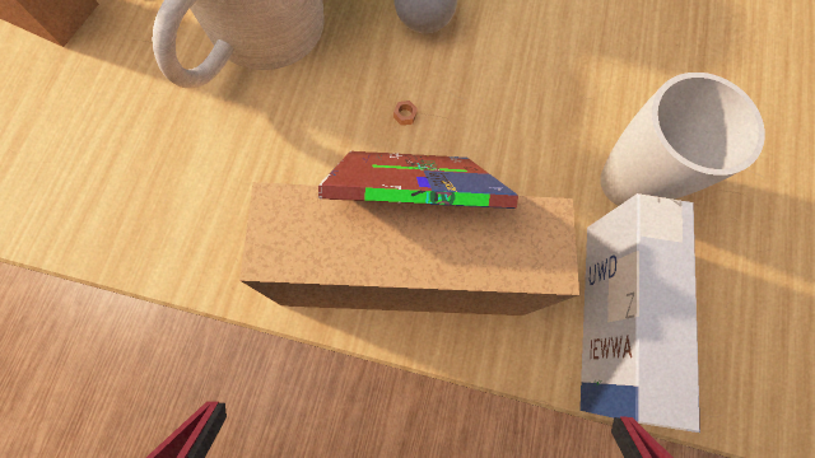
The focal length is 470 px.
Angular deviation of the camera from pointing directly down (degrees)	17°
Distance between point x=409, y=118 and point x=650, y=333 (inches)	6.8in
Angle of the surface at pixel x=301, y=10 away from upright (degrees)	4°
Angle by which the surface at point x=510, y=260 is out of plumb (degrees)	90°
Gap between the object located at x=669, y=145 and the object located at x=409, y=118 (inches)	4.5in
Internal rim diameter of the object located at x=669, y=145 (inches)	1.9in
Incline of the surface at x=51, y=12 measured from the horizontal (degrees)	90°
